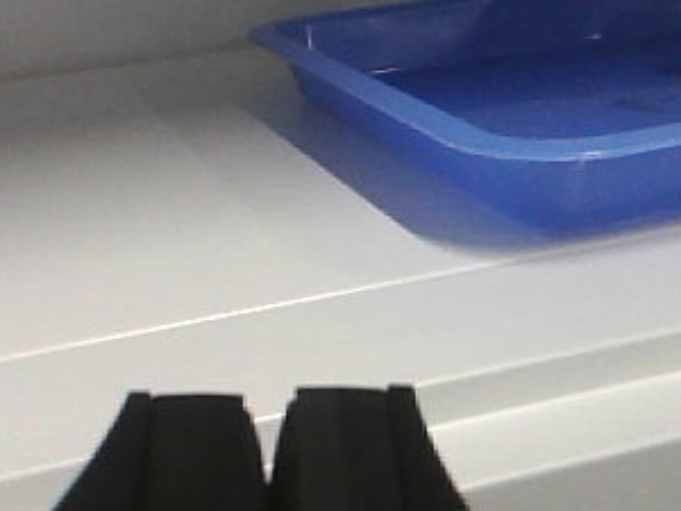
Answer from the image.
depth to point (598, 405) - 25.2 centimetres.
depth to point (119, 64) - 61.2 centimetres.
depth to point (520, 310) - 28.5 centimetres.
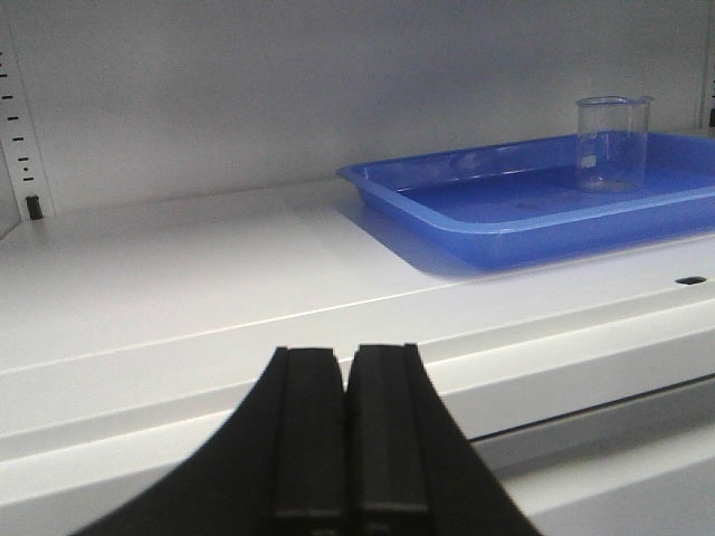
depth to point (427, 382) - 9.9 centimetres.
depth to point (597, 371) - 23.9 centimetres.
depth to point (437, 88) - 64.8 centimetres.
